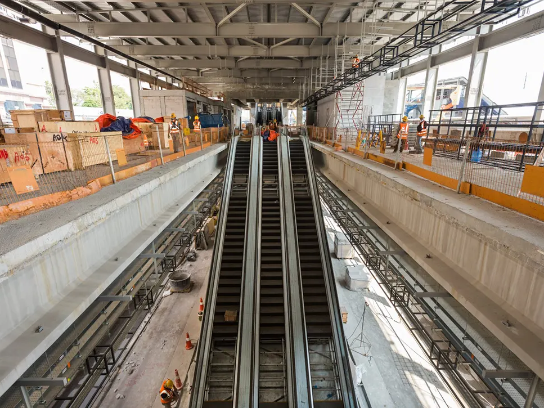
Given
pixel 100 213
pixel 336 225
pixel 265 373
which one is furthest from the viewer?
pixel 336 225

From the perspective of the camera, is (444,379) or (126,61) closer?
(444,379)

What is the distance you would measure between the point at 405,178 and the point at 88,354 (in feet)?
21.9

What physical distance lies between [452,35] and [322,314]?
7205mm

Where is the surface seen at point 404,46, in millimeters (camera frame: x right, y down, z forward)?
(6088, -7216, 12297)

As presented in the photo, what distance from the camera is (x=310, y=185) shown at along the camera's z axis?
10804mm

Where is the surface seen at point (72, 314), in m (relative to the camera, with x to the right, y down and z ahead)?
(-2.36, 1.32, 3.20)

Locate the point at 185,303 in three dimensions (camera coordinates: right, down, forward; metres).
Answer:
(-3.37, 3.89, 10.56)

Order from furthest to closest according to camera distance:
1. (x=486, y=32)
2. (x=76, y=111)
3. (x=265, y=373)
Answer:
(x=76, y=111), (x=486, y=32), (x=265, y=373)

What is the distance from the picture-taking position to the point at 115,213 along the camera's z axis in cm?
443

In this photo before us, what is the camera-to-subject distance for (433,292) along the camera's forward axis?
171 inches

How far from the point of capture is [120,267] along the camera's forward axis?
4329mm

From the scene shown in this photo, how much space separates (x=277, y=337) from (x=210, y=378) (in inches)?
65.2

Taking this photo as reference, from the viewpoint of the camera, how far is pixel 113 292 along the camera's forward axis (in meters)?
4.91

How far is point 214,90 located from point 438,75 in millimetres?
26101

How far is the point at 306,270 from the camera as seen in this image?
769 cm

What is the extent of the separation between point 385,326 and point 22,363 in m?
10.3

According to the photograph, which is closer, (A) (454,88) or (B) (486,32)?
(B) (486,32)

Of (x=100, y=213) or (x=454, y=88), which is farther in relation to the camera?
(x=454, y=88)

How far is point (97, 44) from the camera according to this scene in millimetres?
12233

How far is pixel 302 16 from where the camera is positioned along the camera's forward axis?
547 inches

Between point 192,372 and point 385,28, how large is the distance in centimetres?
1546

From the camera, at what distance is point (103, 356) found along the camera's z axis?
13.9 ft
